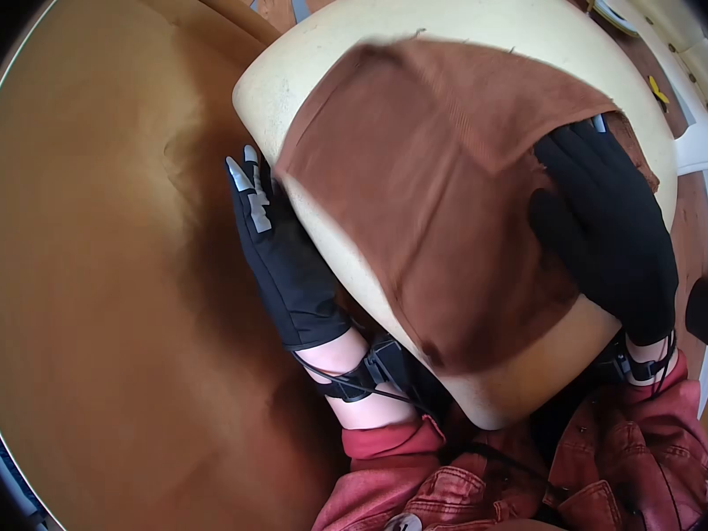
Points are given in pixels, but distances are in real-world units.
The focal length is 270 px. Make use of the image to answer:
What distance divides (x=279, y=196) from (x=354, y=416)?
25.2 cm

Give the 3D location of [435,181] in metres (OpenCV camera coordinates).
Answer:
(0.055, -0.057, 0.173)

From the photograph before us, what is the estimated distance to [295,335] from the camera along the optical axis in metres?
0.240

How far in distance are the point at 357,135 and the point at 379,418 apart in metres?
0.285

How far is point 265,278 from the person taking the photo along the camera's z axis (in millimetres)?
220

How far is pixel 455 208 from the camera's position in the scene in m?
0.190

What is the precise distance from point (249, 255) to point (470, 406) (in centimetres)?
25.5

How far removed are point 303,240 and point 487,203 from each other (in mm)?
165

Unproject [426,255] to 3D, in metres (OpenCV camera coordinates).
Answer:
(0.055, -0.008, 0.200)

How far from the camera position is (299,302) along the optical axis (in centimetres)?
23.0

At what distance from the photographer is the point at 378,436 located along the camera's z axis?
10.18 inches

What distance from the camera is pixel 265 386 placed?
0.869ft

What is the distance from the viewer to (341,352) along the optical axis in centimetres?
25.9

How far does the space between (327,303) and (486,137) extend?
196 millimetres

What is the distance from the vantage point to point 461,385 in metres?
0.220

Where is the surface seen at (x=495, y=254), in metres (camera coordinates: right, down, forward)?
(0.102, -0.008, 0.179)

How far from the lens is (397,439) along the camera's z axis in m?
0.256

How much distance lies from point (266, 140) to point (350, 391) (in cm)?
27.2
